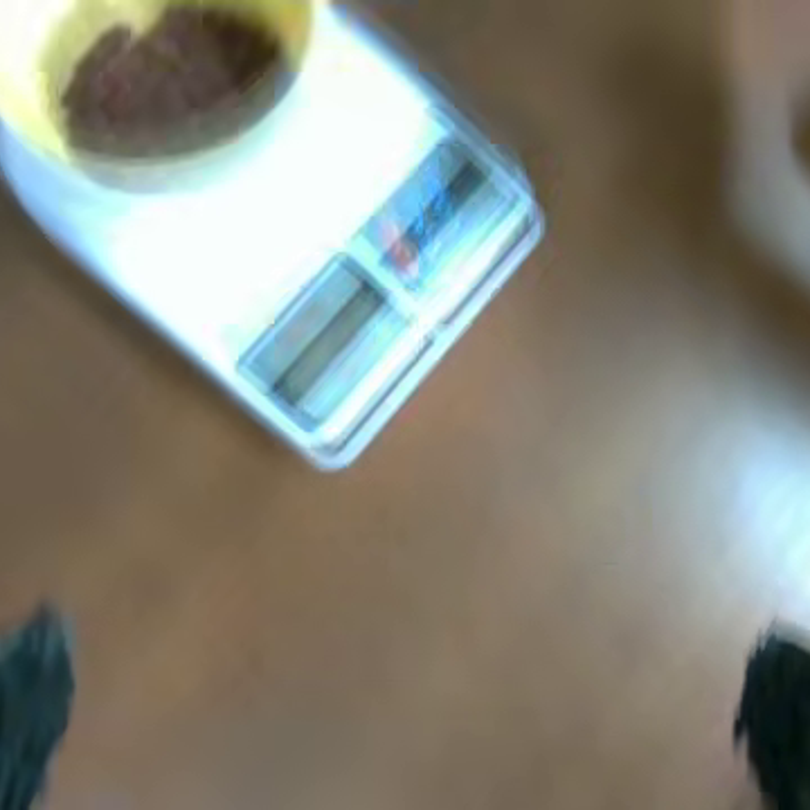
Depth-wise, along the approach, the scale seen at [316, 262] lies in front of the fingers by 228 millimetres.
Compared with the jaws, the scale is off to the left.
